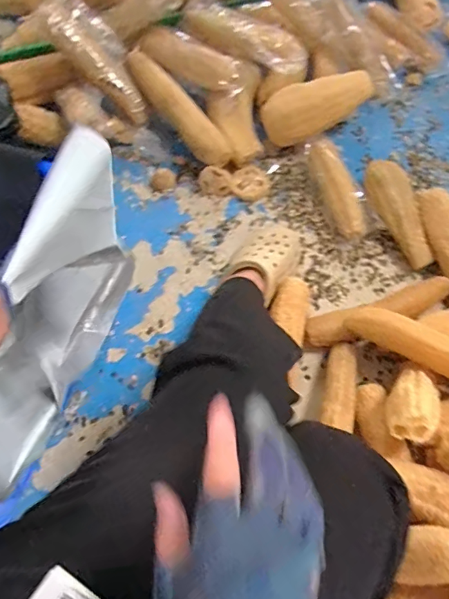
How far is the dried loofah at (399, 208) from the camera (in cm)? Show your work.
Endpoints: (379, 159), (415, 270)
Real size ≈ 22.9 cm
Apparent size = √((415 - 379)² + (270 - 159)²) = 117 px
Focal length ≈ 460 px
Depth = focal length · real size / apparent size = 460 · 22.9 / 117 = 90.0 cm
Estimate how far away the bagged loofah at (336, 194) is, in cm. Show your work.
Endpoints: (316, 140), (357, 238)
Real size ≈ 21.6 cm
Apparent size = √((357 - 316)² + (238 - 140)²) = 106 px
Depth = focal length · real size / apparent size = 460 · 21.6 / 106 = 93.7 cm
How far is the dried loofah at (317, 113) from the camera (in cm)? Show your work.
Endpoints: (264, 130), (369, 76)
Real size ≈ 24.6 cm
Apparent size = √((369 - 264)² + (130 - 76)²) = 118 px
Depth = focal length · real size / apparent size = 460 · 24.6 / 118 = 95.9 cm
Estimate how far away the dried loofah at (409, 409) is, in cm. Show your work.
Endpoints: (414, 365), (414, 444)
Real size ≈ 11.8 cm
Apparent size = 444 - 365 = 79 px
Depth = focal length · real size / apparent size = 460 · 11.8 / 79 = 68.7 cm
